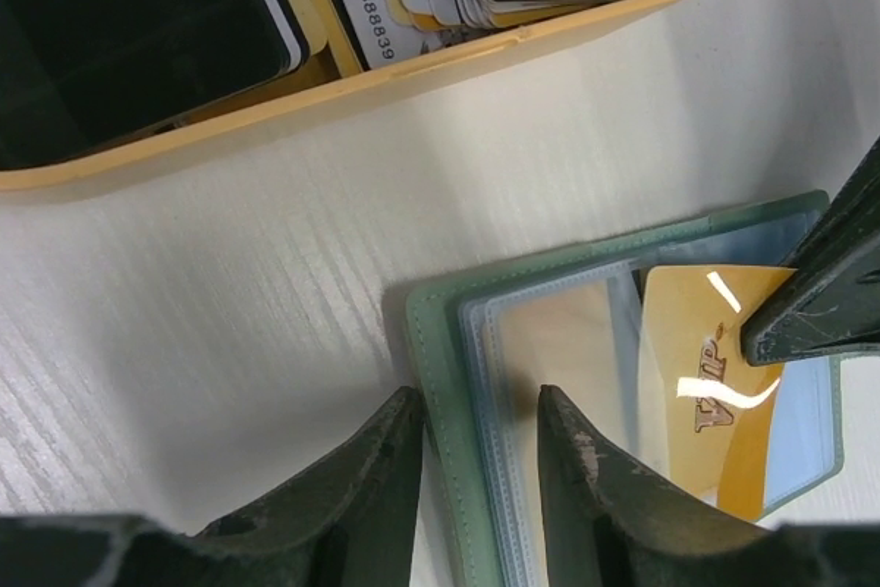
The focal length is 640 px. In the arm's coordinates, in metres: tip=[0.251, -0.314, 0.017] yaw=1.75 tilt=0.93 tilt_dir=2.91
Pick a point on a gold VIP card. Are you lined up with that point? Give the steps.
Gold VIP card: at (703, 298)
Spot straight below the gripper: (472, 399)
Error right in the picture ≈ 0.067 m
Error up in the picture ≈ 0.023 m
Picture right, in the arm's axes = (cos(yaw), sin(yaw)) = (cos(1.75), sin(1.75)) = (-0.178, 0.984)
Picture up, in the arm's axes = (-sin(yaw), cos(yaw)) = (-0.984, -0.178)
Move = error right × picture right + error up × picture up = 0.067 × (-0.178, 0.984) + 0.023 × (-0.984, -0.178) = (-0.035, 0.062) m
New position = tip + move = (0.251, -0.314) + (-0.035, 0.062) = (0.216, -0.252) m
Distance to move = √((-0.035)² + 0.062²) = 0.071 m
Lined up (within 0.02 m)? 0.071 ≥ 0.02, so no
